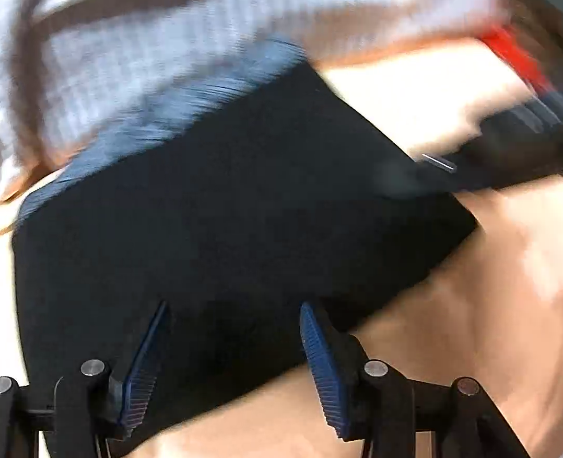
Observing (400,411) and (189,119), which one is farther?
(189,119)

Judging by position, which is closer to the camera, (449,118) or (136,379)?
(136,379)

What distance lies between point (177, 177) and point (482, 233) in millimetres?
250

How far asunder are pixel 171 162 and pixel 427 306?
0.211m

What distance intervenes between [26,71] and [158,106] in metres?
0.122

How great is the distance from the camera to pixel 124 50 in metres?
0.210

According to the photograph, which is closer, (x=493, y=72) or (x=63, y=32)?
(x=63, y=32)

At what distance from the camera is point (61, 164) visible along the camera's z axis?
26.7cm

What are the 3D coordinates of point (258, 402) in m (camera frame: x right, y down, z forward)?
(-0.012, 0.117, 0.197)

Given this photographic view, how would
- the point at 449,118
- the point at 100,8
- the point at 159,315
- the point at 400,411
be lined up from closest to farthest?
1. the point at 400,411
2. the point at 159,315
3. the point at 100,8
4. the point at 449,118

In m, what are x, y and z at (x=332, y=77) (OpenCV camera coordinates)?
(0.059, -0.160, 0.319)

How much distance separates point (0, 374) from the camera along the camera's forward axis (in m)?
0.187

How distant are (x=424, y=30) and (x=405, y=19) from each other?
43 millimetres

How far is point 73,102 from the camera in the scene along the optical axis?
224 mm

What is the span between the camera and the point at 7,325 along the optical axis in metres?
0.210

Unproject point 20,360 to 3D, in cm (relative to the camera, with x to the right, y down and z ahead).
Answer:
(-22.4, 12.1, 19.8)

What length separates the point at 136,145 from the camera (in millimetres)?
211

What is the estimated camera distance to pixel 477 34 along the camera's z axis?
13.80 inches

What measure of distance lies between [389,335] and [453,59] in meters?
0.351

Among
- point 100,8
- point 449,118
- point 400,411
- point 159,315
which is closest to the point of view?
point 400,411

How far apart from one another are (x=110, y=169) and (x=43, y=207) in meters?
0.067

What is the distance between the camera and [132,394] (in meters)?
0.068

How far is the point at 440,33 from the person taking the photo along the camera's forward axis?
1.081ft
